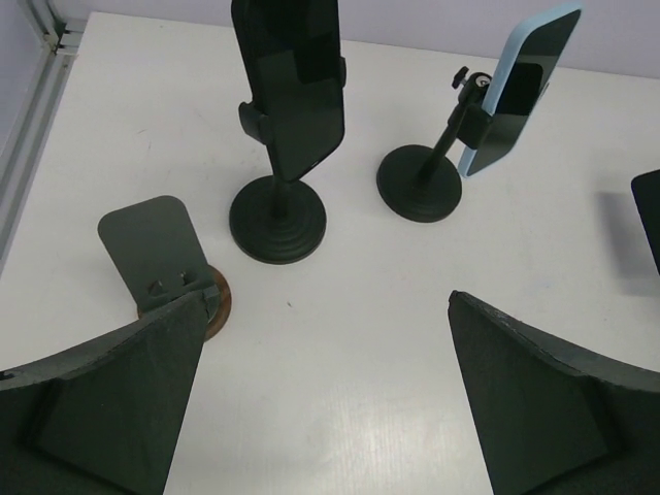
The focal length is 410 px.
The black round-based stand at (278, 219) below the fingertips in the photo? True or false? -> false
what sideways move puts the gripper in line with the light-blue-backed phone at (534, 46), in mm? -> right: 149 millimetres
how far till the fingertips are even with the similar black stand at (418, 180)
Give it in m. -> about 0.31 metres
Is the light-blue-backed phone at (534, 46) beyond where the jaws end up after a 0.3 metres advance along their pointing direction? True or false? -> false
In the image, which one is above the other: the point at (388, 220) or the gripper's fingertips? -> the point at (388, 220)
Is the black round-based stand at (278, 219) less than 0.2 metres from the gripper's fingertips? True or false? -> false
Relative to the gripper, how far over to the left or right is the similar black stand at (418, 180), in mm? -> right: 109 millimetres
